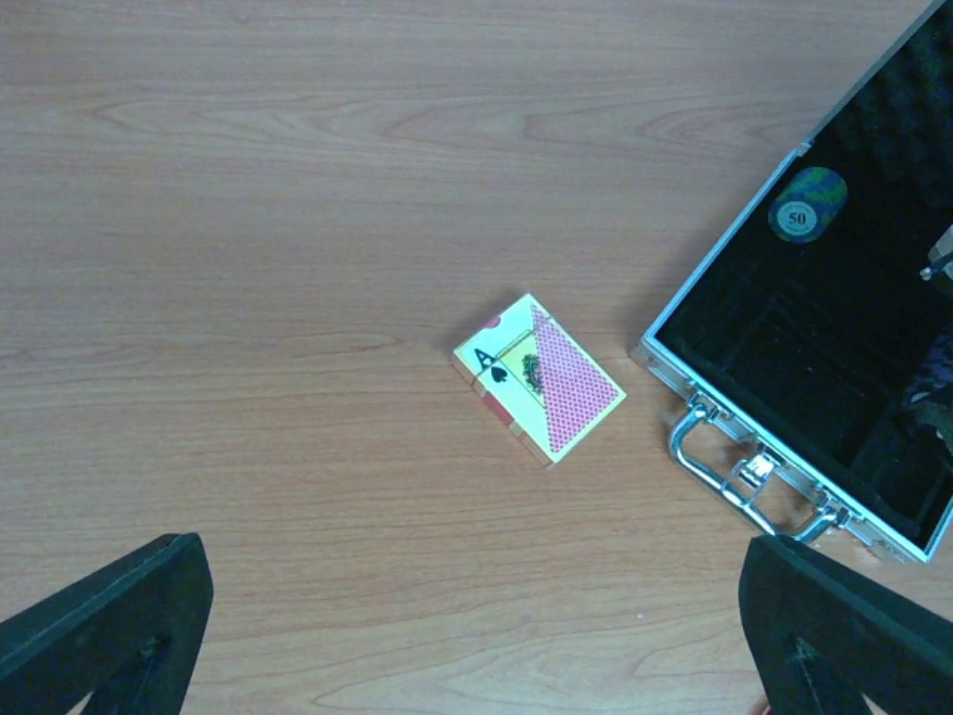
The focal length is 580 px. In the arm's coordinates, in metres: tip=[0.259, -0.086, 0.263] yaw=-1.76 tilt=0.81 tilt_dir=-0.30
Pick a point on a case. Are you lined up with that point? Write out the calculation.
Case: pixel (806, 338)
Where the gripper would land, going straight down: (423, 579)
Offset right in the image ~ 0.251 m
Offset up in the image ~ 0.151 m
Image right, in the arm's axes = (cos(yaw), sin(yaw)) = (cos(-1.76), sin(-1.76)) = (-0.188, -0.982)
Image up, in the arm's axes = (-sin(yaw), cos(yaw)) = (0.982, -0.188)
Move = offset right * image right + offset up * image up = 0.251 * (-0.188, -0.982) + 0.151 * (0.982, -0.188) = (0.101, -0.275) m
New position = tip + move = (0.259, -0.086) + (0.101, -0.275) = (0.360, -0.361) m
Length of the move = sqrt(0.101**2 + (-0.275)**2) = 0.293 m
Lined up (within 0.02 m)? 0.293 >= 0.02, so no
